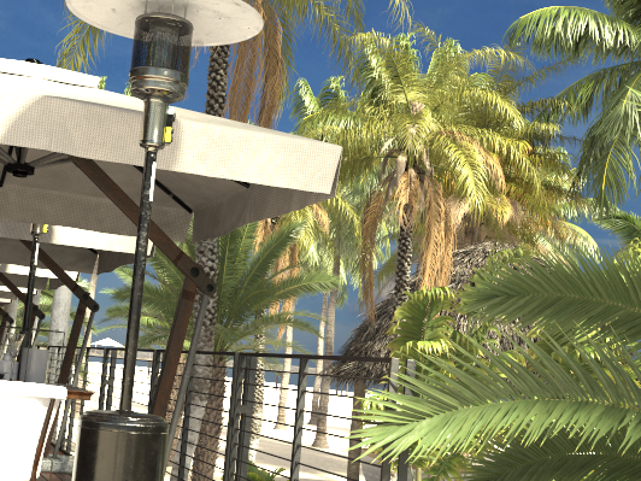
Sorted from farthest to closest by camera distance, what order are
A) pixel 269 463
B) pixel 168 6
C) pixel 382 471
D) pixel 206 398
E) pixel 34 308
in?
pixel 269 463 → pixel 206 398 → pixel 34 308 → pixel 168 6 → pixel 382 471

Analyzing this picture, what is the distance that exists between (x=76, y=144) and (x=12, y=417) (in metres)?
1.07

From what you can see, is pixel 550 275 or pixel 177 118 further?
pixel 550 275

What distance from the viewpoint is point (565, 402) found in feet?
11.8

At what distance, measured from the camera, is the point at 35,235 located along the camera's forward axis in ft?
22.2

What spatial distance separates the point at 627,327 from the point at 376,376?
57.9ft

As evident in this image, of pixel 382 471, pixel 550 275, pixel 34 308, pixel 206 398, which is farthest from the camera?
pixel 206 398

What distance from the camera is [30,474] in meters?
4.04

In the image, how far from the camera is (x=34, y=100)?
13.2 ft

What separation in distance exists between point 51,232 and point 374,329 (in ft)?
54.0

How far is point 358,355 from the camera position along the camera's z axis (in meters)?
23.3

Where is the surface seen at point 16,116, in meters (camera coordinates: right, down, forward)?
(-1.15, -0.47, 4.00)

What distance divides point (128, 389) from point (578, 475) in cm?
246

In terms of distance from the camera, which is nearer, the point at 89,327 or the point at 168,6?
the point at 168,6

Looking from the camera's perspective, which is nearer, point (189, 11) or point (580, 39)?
point (189, 11)

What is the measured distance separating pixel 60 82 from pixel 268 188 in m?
1.13

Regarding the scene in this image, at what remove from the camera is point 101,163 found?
19.9 ft

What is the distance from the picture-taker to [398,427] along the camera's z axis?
3502mm

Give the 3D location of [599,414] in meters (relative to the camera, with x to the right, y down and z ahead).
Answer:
(0.90, 0.56, 3.50)

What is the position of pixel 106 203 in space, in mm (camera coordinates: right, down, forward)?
(-1311, -229, 6498)

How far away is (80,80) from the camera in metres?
5.01

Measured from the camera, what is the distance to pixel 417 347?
12504 millimetres

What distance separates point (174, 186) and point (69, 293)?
15945mm
